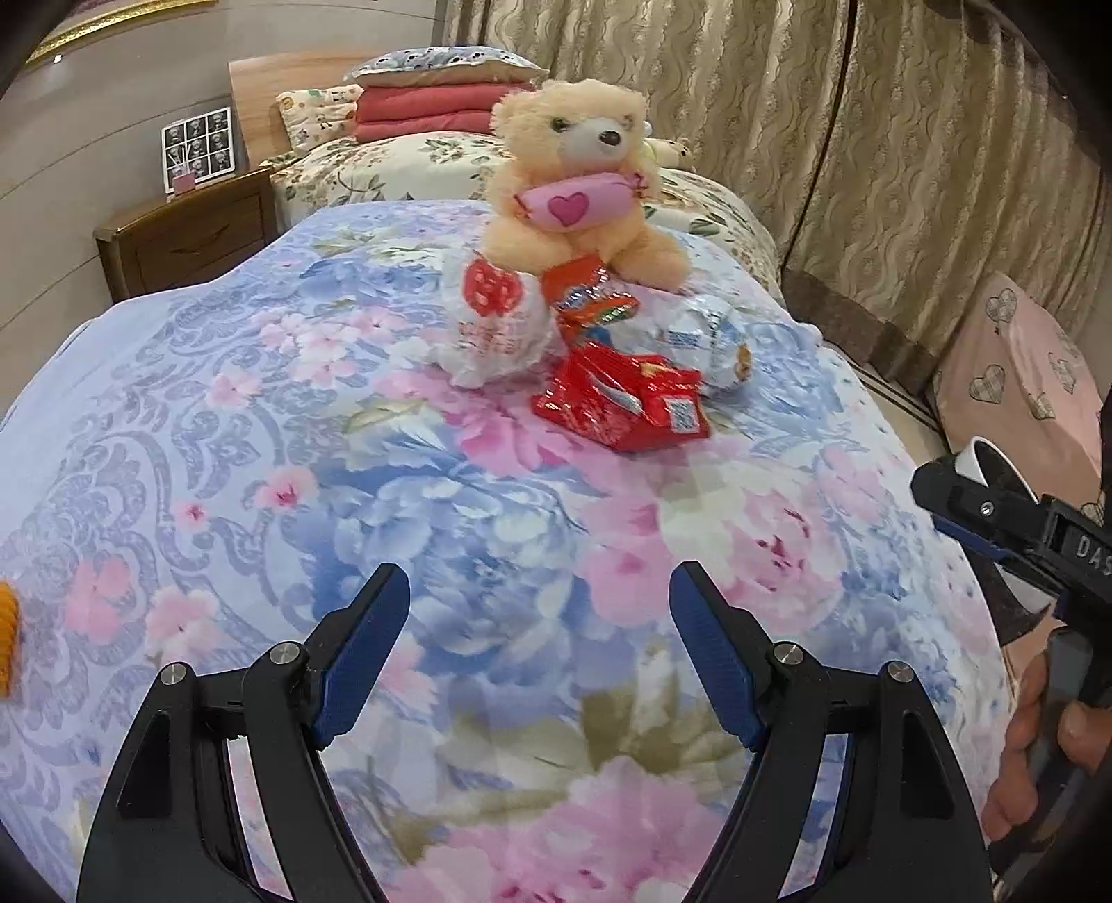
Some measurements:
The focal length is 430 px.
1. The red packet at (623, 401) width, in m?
The real width of the red packet at (623, 401) is roughly 0.049 metres.
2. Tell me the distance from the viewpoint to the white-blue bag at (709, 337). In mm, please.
Seen from the camera, the white-blue bag at (709, 337) lies at a depth of 243 millimetres.
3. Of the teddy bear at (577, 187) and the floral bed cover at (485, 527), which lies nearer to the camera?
Between the teddy bear at (577, 187) and the floral bed cover at (485, 527), the one that comes first in depth is the floral bed cover.
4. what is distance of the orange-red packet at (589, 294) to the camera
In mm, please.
The range from the camera to the orange-red packet at (589, 294) is 252 millimetres.
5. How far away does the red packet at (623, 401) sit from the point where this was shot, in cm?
The camera is separated from the red packet at (623, 401) by 19.4 centimetres.
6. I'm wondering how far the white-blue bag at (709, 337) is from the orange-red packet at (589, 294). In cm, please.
A straight line from the orange-red packet at (589, 294) to the white-blue bag at (709, 337) would be 7.9 centimetres long.
